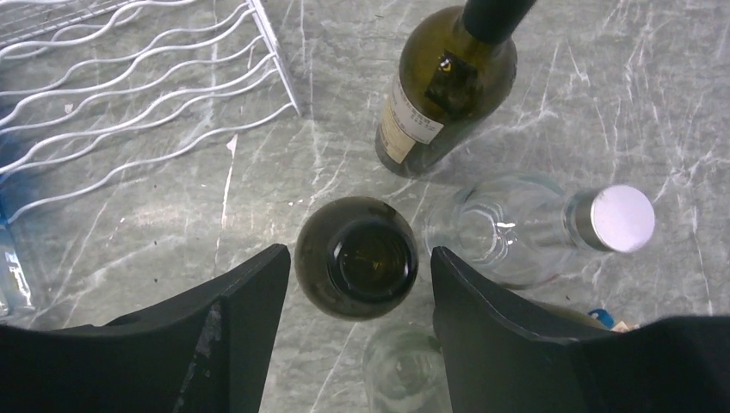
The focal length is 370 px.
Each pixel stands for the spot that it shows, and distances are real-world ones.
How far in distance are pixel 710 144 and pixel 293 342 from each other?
54.8cm

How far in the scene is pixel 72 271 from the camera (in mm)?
376

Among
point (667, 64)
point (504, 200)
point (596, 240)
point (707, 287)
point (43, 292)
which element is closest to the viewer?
point (596, 240)

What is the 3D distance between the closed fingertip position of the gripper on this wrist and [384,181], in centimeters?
27.0

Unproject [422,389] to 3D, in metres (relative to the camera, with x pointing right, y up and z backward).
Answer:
(0.049, -0.180, -0.363)

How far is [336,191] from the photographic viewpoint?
0.409 m

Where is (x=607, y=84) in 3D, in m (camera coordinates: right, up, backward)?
(0.288, 0.147, -0.453)

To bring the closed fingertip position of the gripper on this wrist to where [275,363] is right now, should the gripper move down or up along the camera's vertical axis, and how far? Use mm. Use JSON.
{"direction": "down", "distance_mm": 144}

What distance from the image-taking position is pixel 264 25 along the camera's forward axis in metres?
0.418

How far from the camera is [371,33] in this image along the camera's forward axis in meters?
0.436

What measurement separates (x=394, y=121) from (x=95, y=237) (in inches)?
13.07

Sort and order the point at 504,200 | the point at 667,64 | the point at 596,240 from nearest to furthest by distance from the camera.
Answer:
1. the point at 596,240
2. the point at 504,200
3. the point at 667,64

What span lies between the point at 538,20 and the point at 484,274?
13.68 inches

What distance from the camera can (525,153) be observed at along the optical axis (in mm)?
433

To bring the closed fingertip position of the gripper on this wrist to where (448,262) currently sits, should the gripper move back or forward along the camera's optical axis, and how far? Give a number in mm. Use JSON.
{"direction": "back", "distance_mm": 27}

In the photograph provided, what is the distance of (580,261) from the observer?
1.386ft

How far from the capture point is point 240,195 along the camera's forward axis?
0.399 metres

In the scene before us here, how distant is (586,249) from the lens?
192 mm

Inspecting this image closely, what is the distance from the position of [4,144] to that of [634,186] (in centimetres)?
69.5

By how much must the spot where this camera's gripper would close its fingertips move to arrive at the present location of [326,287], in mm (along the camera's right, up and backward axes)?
(-8, -7, 32)

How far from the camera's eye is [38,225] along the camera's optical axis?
0.378m

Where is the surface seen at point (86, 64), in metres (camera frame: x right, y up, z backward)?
(-0.310, 0.152, -0.401)

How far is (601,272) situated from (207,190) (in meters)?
0.447

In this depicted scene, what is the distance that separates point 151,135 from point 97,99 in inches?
2.75

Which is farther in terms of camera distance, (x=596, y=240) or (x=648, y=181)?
(x=648, y=181)

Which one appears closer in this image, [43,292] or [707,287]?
[43,292]
